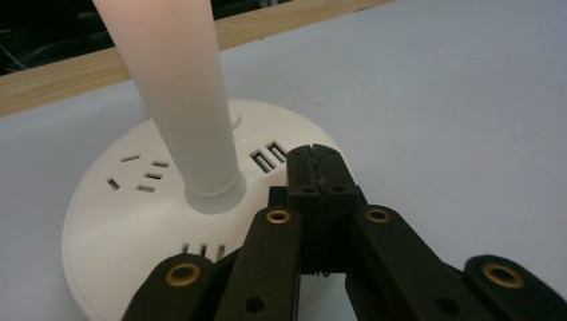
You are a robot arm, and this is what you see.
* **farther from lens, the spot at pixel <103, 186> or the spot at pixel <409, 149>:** The spot at pixel <409, 149>.
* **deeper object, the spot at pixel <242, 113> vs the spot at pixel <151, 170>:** The spot at pixel <242, 113>.
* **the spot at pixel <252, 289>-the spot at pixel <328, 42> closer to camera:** The spot at pixel <252, 289>.
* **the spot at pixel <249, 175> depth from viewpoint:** 12.2 centimetres.
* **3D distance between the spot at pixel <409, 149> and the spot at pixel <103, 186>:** 15.8 centimetres.
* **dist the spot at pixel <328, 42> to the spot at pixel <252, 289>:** 23.5 centimetres.
